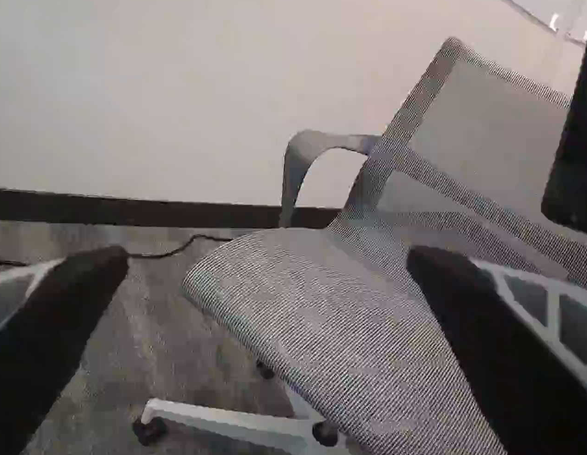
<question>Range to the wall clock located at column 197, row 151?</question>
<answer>no wall clock in this image</answer>
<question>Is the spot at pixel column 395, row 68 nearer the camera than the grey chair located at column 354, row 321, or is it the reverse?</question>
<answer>the grey chair located at column 354, row 321</answer>
